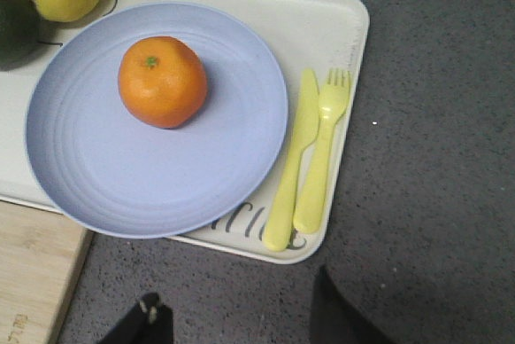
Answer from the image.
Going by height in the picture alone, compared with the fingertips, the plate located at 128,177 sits higher.
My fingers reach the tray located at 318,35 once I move 3 inches to the right, 3 inches up and 13 inches forward.
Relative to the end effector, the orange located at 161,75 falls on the left.
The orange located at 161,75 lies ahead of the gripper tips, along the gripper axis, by 10 inches.
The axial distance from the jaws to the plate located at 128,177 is 10 inches.
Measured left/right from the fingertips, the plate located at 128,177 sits 4 inches to the left.
